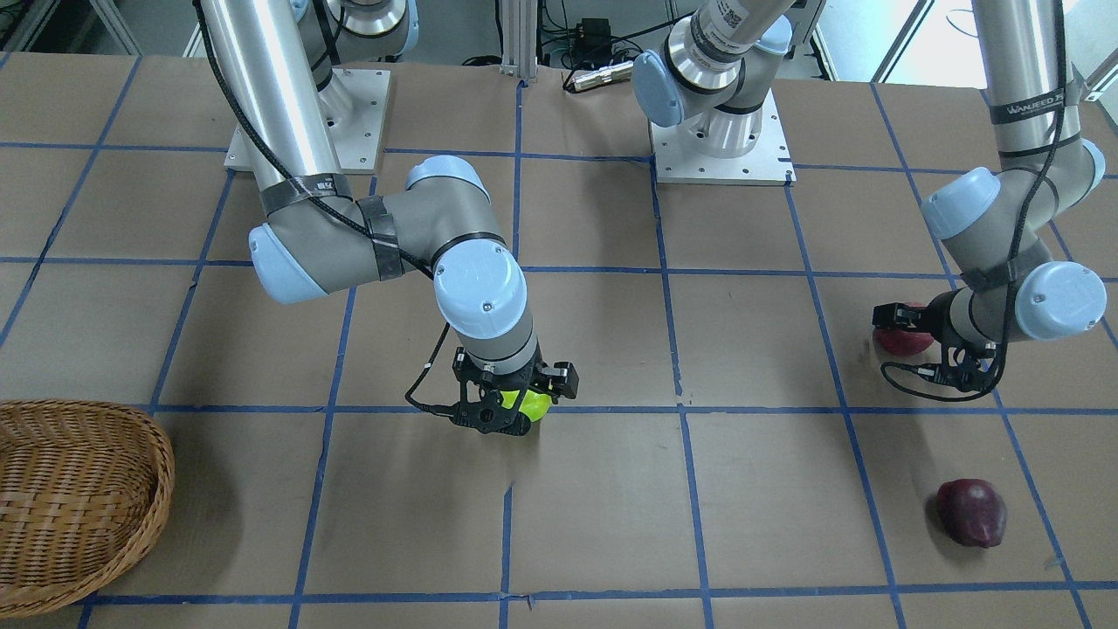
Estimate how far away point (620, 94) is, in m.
1.177
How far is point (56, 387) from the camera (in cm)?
83.7
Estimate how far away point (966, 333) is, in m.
0.718
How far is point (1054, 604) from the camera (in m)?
0.762
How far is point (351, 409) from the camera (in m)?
0.841
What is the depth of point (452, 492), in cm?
79.4
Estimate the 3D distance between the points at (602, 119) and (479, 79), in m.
0.256
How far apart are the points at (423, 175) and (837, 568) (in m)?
0.685
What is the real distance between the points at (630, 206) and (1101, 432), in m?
0.769
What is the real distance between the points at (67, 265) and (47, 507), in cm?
39.3
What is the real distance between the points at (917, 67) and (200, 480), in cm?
285.7
